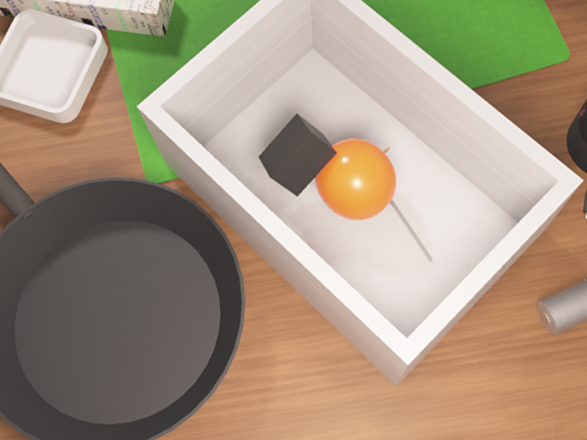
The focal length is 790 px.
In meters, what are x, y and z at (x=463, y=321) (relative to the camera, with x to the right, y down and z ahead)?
(0.151, 0.090, 0.701)

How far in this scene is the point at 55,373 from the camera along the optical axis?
2.296 ft

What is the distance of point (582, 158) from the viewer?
72.7 centimetres

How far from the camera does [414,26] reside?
801 mm

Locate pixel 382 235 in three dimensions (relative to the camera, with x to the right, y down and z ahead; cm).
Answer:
(8.2, 1.4, 72.6)

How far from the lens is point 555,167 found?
0.615 meters

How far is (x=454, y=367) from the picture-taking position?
688 millimetres

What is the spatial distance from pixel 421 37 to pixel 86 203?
0.367m

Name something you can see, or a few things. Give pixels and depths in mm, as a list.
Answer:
- pan (95,304): 719 mm
- tray (45,66): 806 mm

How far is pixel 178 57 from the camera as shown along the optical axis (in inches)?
31.62

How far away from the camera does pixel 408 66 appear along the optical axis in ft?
2.183

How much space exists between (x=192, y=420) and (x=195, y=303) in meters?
0.102

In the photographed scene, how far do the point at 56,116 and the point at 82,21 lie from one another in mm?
110

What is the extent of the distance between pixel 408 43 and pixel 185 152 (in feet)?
0.675

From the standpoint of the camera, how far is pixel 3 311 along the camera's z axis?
2.325 ft
